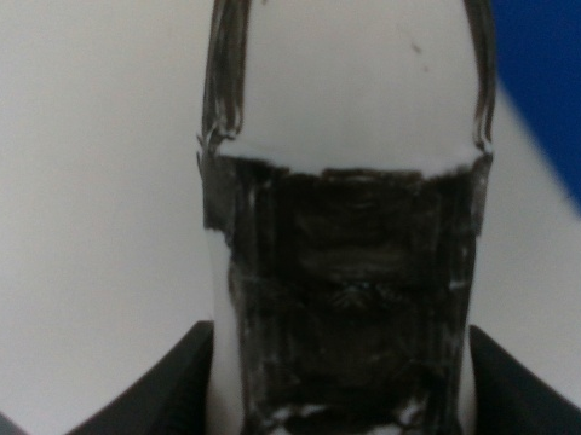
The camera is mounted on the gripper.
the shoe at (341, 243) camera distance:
7.2 centimetres
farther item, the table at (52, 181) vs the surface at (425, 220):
the table at (52, 181)
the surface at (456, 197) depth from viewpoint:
17.3 centimetres
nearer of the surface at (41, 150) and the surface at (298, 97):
the surface at (298, 97)
